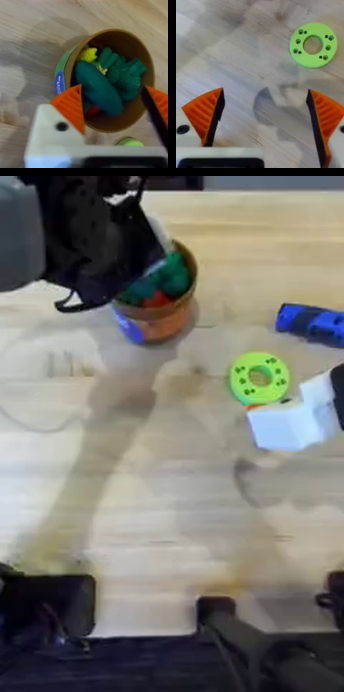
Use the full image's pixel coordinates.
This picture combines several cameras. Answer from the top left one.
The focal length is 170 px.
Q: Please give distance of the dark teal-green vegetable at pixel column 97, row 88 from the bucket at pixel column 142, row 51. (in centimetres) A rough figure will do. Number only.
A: 9
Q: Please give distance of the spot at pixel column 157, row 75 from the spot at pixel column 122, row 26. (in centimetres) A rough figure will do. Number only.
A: 14
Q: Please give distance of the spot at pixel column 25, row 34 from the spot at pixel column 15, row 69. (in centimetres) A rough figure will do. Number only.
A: 6
